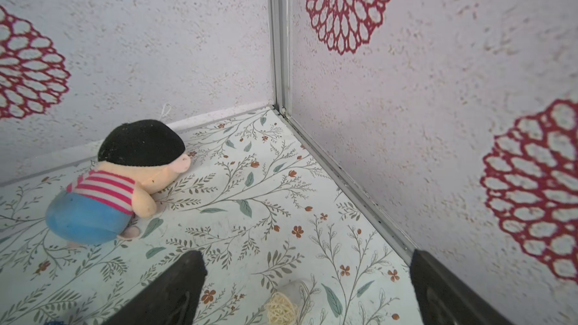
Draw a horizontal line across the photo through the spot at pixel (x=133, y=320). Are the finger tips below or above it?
Above.
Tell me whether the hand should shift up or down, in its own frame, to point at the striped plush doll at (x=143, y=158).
Down.
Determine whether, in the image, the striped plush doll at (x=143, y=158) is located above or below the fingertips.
Above.
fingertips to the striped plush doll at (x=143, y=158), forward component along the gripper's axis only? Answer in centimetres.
About 19.7 centimetres.
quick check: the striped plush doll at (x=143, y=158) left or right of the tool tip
Left.
